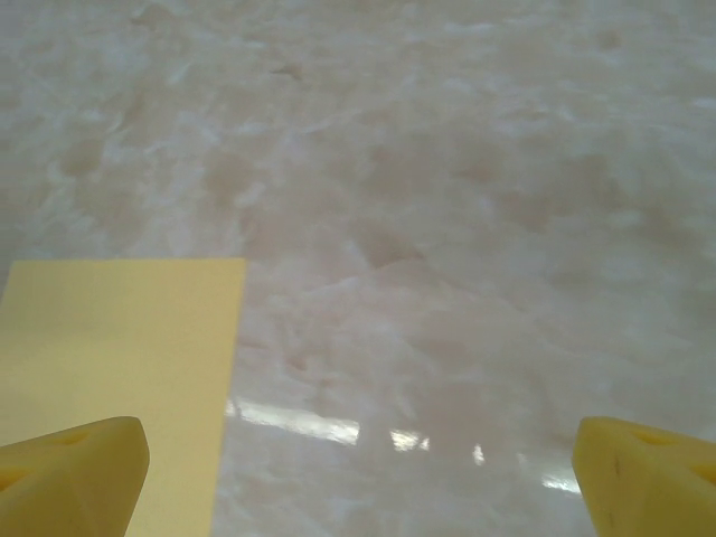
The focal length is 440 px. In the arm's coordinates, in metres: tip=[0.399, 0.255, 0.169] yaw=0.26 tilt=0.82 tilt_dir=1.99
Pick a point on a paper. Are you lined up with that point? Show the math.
Paper: at (105, 338)
Going straight down, the gripper lands at: (406, 437)
Offset right in the picture ≈ -0.193 m
Offset up in the picture ≈ 0.060 m
Picture right, in the arm's axes = (cos(yaw), sin(yaw)) = (cos(0.26), sin(0.26)) = (0.966, 0.257)
Picture up, in the arm's axes = (-sin(yaw), cos(yaw)) = (-0.257, 0.966)
Move = offset right × picture right + offset up × picture up = -0.193 × (0.966, 0.257) + 0.060 × (-0.257, 0.966) = (-0.202, 0.008) m
Goal = tip + move = (0.399, 0.255) + (-0.202, 0.008) = (0.197, 0.263) m
Distance to move = √((-0.202)² + 0.008²) = 0.202 m
Lined up (within 0.02 m)? 0.202 ≥ 0.02, so no
